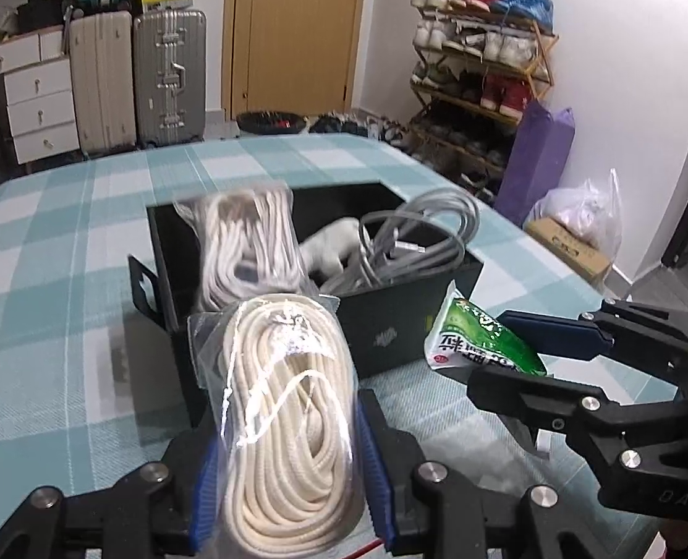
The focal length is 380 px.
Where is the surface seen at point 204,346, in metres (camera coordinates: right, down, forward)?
(-0.044, 0.021, 0.113)

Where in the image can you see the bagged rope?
[292,423]

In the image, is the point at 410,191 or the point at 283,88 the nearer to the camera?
the point at 410,191

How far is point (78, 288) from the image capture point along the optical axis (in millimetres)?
247

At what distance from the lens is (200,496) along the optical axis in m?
0.067

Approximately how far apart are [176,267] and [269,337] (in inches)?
6.30

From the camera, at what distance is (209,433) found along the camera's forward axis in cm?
8.8

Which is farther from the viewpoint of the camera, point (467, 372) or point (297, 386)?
point (467, 372)

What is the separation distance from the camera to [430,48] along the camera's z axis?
1524mm

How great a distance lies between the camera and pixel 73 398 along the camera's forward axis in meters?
0.173

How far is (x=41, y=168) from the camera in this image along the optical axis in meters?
1.409

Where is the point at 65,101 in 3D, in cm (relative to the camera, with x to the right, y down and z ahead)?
(-126.3, -87.2, 128.0)

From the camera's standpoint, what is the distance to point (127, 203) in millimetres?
366

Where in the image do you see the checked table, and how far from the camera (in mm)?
(7, 324), 201 mm

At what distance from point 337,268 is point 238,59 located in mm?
2333

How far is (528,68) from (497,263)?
1287 mm

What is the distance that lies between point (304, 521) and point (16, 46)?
201.9 cm

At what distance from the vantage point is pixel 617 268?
1.244 metres

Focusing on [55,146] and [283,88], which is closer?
[55,146]
